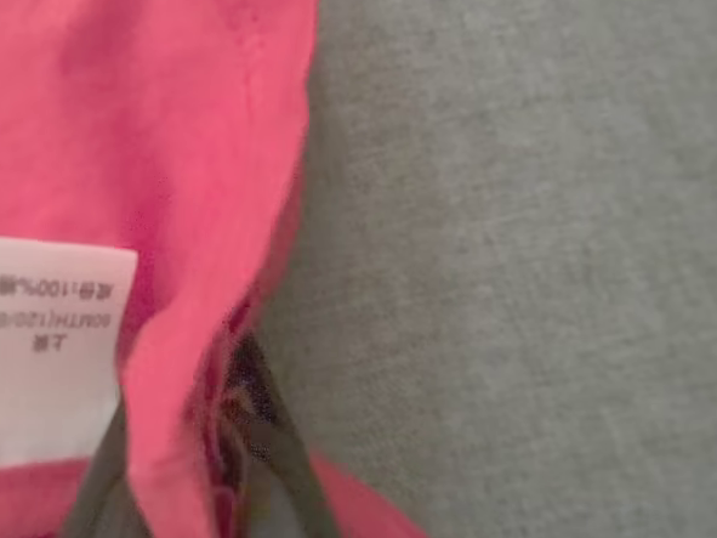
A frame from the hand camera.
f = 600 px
Prompt: Could you estimate how far the white care label near (41, 349) is from the camera?
Response: 78 mm.

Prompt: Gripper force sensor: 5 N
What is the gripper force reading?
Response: The gripper force sensor reads 5 N.

Prompt: Not the pixel distance, the real one: how far is the white care label near (41, 349) from point (603, 153)?
Response: 102 mm.

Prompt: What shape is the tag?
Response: Roughly rectangular

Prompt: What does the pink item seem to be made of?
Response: Soft fabric

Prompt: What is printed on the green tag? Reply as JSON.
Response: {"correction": "The tag is white, not green", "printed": "upside-down text, including 100%"}

